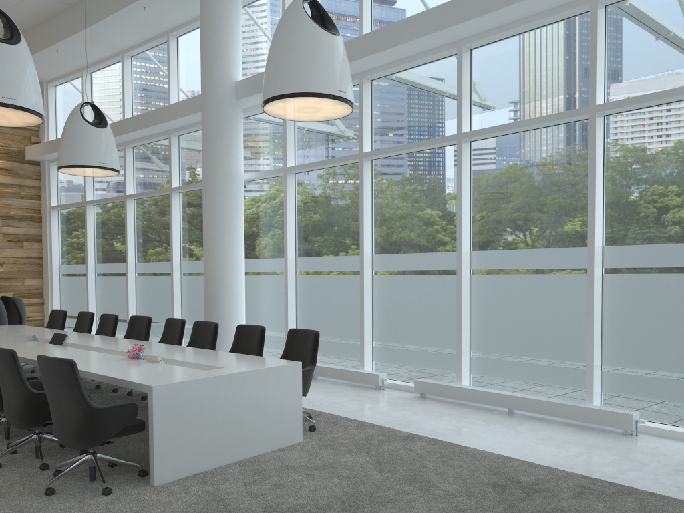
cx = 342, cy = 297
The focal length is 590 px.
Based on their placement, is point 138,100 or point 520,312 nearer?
point 520,312

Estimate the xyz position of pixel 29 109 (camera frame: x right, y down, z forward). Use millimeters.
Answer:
(-2980, -1787, 5641)

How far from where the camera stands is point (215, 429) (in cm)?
465

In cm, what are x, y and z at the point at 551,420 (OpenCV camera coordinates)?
(218, 128, 616)

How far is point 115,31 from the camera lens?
11.2 meters

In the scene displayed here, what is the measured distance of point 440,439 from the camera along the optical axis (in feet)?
18.0

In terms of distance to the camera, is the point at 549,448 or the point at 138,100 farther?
the point at 138,100

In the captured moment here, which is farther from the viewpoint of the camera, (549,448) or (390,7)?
(390,7)

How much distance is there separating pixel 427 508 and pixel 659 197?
12.6 ft

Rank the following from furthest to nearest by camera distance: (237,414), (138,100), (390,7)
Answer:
(138,100)
(390,7)
(237,414)

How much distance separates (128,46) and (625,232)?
1035 cm

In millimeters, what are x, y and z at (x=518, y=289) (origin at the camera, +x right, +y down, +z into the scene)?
(2004, -91, 6743)

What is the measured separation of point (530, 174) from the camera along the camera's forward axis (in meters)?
6.59

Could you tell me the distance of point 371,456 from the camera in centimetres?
493

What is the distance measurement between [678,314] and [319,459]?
11.8 feet

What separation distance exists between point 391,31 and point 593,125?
2.77m

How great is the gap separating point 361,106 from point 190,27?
4734 millimetres

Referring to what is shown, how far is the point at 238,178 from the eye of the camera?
9427 millimetres

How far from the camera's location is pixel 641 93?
18.8 feet

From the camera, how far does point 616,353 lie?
5974mm

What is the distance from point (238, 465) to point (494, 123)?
15.7 ft

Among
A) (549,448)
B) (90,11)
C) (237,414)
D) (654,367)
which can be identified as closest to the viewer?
(237,414)

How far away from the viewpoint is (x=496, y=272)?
6.93 meters
